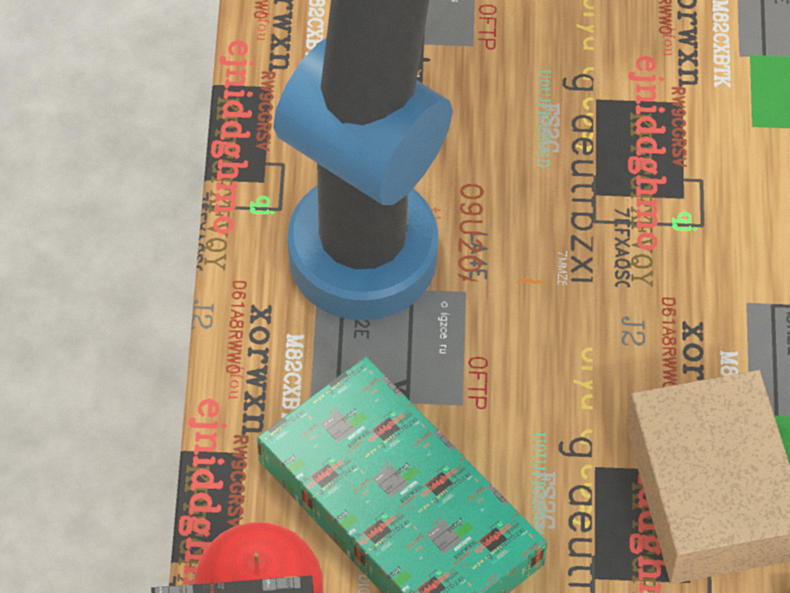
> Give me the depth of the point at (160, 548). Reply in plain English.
Measured from the camera, the point at (160, 548) is 2.82m away.
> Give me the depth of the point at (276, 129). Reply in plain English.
Measured from the camera, the point at (276, 129) is 1.78m away.
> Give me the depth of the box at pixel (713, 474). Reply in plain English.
Measured from the camera, the box at pixel (713, 474) is 1.80m away.
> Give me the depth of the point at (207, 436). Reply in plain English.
Measured from the camera, the point at (207, 436) is 1.87m away.
